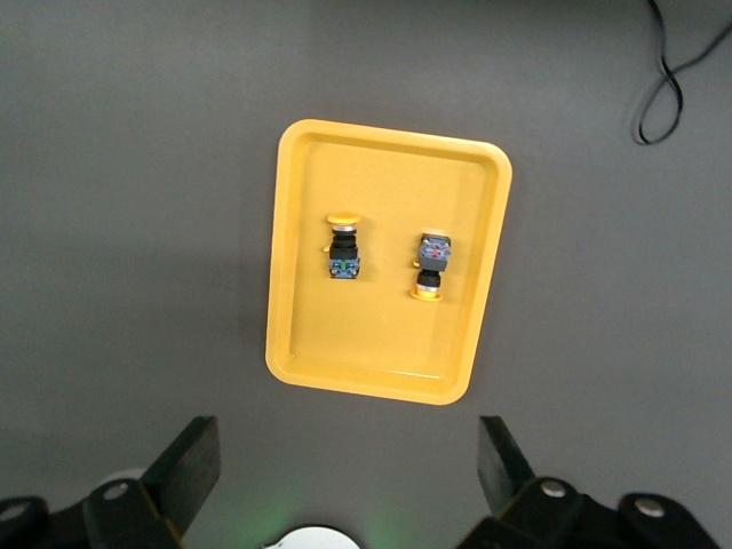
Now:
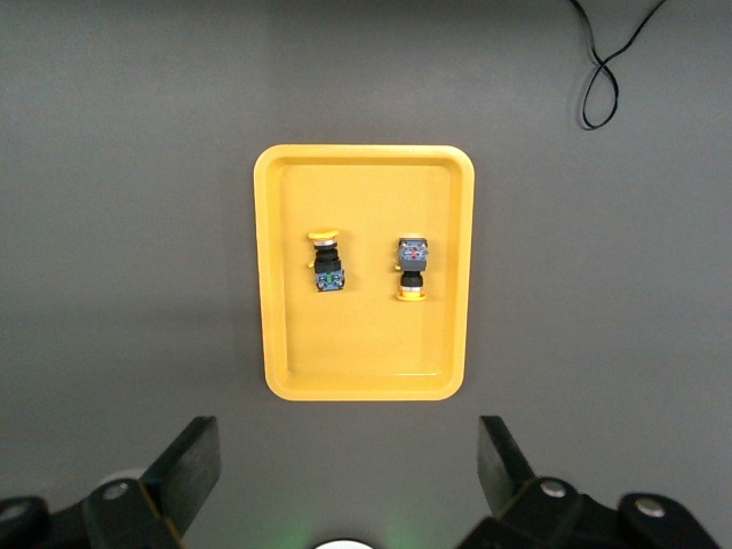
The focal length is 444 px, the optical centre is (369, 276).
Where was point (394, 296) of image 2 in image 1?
[408, 293]
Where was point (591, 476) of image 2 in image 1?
hidden
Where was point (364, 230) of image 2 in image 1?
[386, 220]
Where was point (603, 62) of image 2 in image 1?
[671, 72]
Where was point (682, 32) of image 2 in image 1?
out of view
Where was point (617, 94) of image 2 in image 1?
[680, 109]
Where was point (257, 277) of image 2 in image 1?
[270, 253]
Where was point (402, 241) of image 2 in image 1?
[424, 237]
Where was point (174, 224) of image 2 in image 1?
[191, 188]
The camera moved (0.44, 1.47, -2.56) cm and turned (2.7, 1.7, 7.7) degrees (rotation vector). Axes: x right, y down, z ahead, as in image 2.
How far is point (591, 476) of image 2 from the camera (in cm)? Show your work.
In image 1: hidden, so can't triangulate
Depth ≈ 65.8 cm
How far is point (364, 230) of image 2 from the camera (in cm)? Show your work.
In image 1: (386, 220)
Lens distortion: small
Without the rotation = (386, 220) rotated by (-2.7, -1.7, -7.7) degrees = (367, 240)
Parallax in y = 240 - 230 = 10 px
Pixels from centre = 240 - 276 = -36 px
Depth = (focal length * move down - pixels from centre * move ahead) / parallax = (444 * 1.47 - (-36) * (-2.56)) / 10 = (652.68 - 92.16) / 10 = 560.52 / 10 = 56.1 cm
